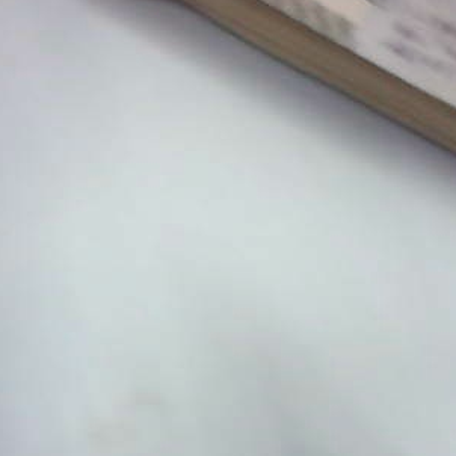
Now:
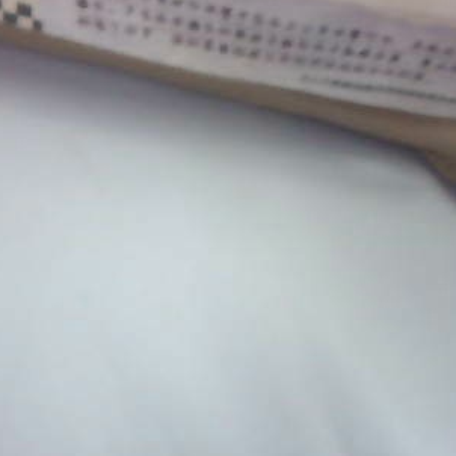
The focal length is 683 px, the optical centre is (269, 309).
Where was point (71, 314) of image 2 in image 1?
[300, 303]
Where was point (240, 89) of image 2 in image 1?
out of view
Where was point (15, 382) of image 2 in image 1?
[252, 355]
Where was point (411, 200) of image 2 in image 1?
out of view
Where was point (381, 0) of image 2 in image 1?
out of view
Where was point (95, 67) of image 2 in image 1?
[328, 89]
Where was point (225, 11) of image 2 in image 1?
out of view
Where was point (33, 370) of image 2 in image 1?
[267, 347]
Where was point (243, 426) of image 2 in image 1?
[438, 438]
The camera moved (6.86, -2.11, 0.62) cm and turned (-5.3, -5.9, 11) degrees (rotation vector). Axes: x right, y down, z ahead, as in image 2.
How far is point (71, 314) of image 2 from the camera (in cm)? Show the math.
In image 1: (300, 303)
Lens distortion: small
Corrected for the turn = (300, 303) rotated by (5.3, 5.9, -11) degrees = (363, 227)
Shift in x = 363 - 71 = 292 px
Pixels from centre = 363 - 269 = 94 px
Depth = (focal length * move right - pixels from centre * move ahead) / shift = (683 * 6.86 - 94 * 0.62) / 292 = (4685.38 - 58.28) / 292 = 4627.1 / 292 = 15.8 cm
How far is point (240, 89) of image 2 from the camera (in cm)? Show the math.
In image 1: out of view, so can't triangulate
Estimated depth ~ 16.4 cm
